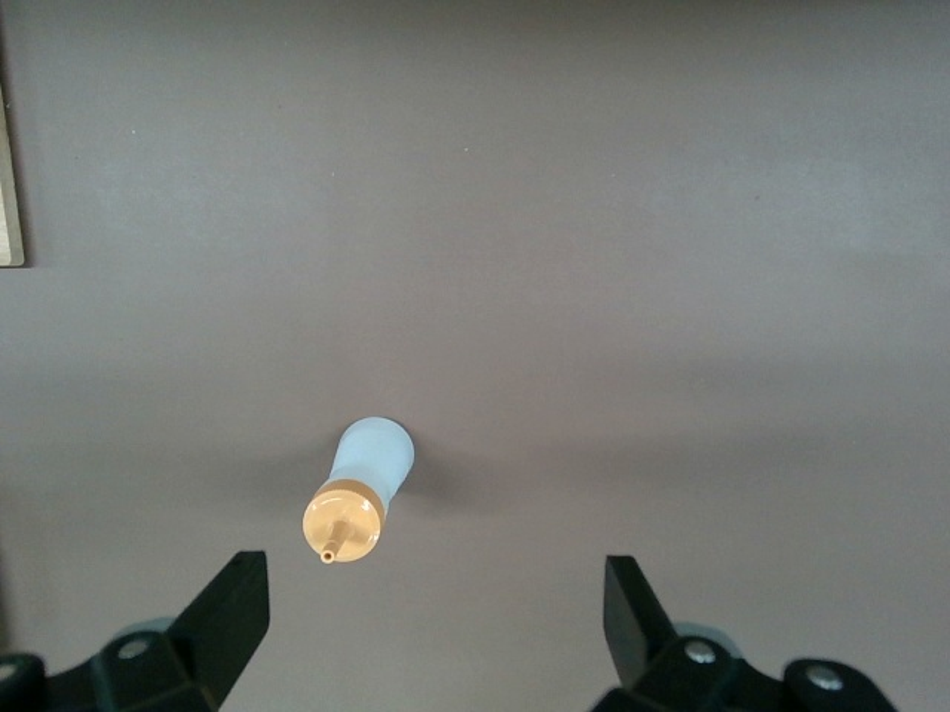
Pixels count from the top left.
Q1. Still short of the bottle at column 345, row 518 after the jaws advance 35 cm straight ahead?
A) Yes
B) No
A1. B

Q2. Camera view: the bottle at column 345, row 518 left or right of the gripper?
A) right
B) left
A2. B

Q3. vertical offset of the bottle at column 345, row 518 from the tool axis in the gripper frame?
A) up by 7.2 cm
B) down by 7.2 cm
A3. B

